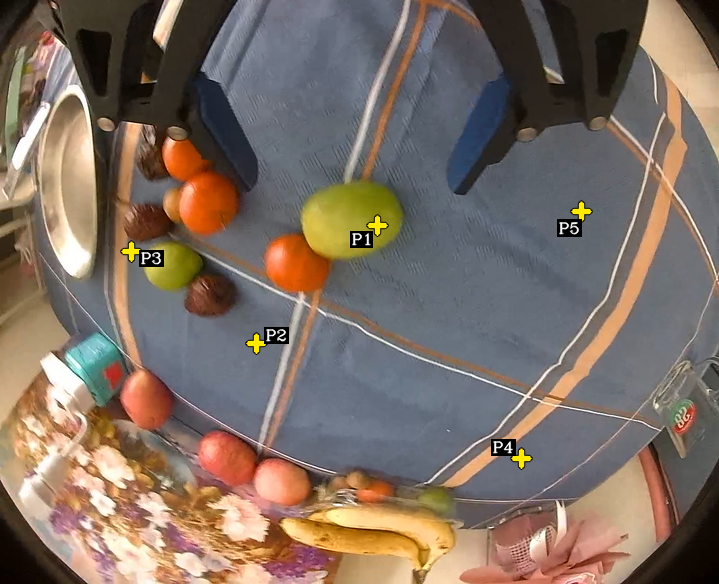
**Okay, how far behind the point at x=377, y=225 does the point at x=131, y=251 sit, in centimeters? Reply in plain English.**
Around 7.4 cm, I think.

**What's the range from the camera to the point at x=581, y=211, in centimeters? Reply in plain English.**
Roughly 12.3 cm.

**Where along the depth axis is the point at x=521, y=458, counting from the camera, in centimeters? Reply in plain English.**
About 20.8 cm from the camera.

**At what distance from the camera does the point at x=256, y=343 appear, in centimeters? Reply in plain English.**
Somewhere near 20.2 cm.

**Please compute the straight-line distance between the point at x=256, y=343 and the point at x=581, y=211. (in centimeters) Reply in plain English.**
Just about 24.7 cm.

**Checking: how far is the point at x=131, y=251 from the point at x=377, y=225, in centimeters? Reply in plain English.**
23.3 cm or so.

